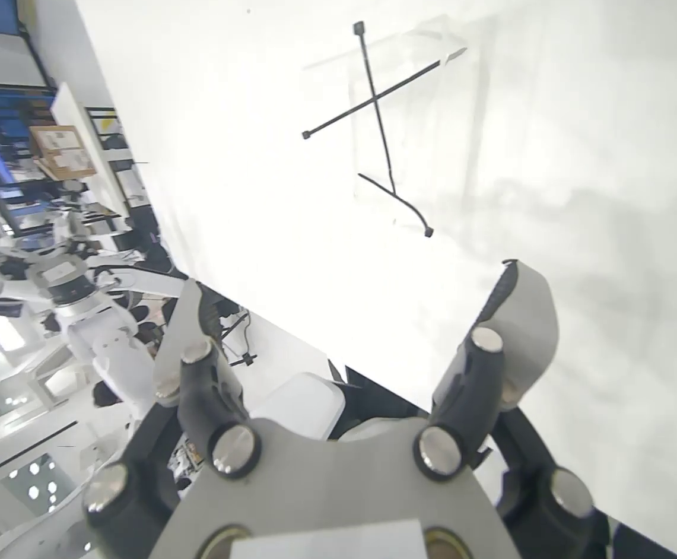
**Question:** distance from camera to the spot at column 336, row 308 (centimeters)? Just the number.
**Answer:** 29.8

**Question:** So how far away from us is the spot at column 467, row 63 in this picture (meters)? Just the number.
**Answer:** 0.135

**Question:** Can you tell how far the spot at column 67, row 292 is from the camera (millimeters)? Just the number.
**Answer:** 473

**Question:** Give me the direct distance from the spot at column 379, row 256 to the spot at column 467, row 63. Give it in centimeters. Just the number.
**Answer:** 13.7

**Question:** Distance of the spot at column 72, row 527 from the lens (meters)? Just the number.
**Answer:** 0.511

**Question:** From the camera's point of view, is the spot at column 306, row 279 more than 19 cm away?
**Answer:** Yes

